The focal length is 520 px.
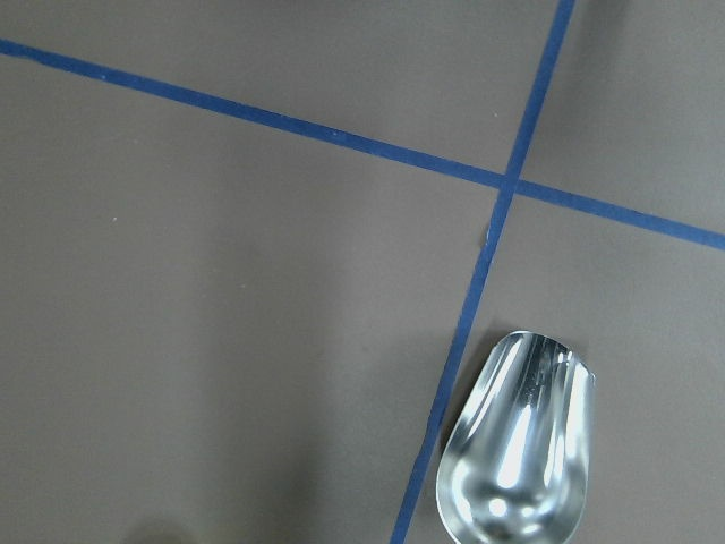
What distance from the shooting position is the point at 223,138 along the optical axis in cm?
36.2

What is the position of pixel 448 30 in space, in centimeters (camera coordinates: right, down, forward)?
(5.6, -15.9, 34.6)

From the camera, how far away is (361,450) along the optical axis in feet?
1.255

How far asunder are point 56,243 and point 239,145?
0.497 ft

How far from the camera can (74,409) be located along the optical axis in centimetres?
38.9

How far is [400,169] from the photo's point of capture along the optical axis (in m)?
0.358

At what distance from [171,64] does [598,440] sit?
1.306 ft

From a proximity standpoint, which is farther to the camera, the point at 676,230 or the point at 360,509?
the point at 360,509

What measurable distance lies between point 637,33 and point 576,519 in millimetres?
329

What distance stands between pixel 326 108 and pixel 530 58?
0.139 metres

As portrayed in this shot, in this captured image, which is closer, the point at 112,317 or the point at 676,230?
the point at 676,230

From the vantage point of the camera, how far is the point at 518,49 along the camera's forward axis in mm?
346

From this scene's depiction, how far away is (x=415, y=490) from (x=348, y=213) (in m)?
0.207

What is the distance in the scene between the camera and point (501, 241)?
36.1 cm

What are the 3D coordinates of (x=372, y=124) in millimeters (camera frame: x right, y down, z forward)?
(6, -99, 356)

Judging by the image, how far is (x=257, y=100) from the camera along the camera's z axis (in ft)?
1.173

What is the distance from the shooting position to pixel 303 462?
385 mm

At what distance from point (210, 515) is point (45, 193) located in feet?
0.867

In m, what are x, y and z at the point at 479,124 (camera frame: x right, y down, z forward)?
(0.078, -0.098, 0.352)

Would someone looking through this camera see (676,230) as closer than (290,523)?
Yes

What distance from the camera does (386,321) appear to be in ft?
1.217
